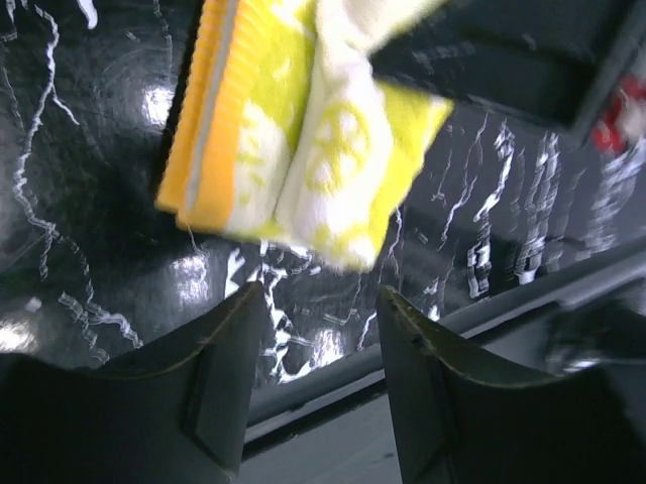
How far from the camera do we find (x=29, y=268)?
141 mm

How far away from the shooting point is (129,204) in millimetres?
152

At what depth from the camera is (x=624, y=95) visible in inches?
4.70

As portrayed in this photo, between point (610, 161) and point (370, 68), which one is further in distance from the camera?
point (610, 161)

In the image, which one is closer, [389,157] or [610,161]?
[389,157]

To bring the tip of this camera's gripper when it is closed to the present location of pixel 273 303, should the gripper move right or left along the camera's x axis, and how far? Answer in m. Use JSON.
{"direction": "left", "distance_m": 0.024}

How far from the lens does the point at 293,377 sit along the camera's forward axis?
222 mm

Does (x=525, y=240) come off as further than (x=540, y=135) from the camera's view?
Yes

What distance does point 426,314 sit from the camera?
266 mm

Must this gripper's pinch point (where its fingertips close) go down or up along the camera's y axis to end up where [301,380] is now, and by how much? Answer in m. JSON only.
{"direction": "down", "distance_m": 0.059}

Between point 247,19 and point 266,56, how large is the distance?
0.044 ft

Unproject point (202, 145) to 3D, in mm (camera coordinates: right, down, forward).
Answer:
(-42, -35, 136)

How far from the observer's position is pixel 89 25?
128 millimetres

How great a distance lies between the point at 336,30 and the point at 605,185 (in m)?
0.303

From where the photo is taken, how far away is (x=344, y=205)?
0.152m

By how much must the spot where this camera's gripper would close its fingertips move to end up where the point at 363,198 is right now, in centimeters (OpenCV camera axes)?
(1.7, -3.8, 0.6)

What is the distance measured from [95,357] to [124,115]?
0.326 ft

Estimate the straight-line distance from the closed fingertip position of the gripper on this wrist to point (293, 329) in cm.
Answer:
6.9

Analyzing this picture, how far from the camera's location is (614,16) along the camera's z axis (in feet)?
0.380

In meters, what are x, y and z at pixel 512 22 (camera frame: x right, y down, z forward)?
(0.062, -0.074, 0.129)

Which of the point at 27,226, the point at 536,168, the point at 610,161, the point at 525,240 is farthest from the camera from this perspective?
the point at 610,161

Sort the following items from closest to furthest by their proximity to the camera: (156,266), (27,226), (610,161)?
(27,226)
(156,266)
(610,161)

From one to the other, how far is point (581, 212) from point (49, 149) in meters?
0.369

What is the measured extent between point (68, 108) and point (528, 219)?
11.40 inches

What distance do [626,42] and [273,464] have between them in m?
0.255

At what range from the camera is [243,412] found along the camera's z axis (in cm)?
11.9

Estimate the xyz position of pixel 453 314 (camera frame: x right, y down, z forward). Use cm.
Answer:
(9.3, 4.9, 28.3)
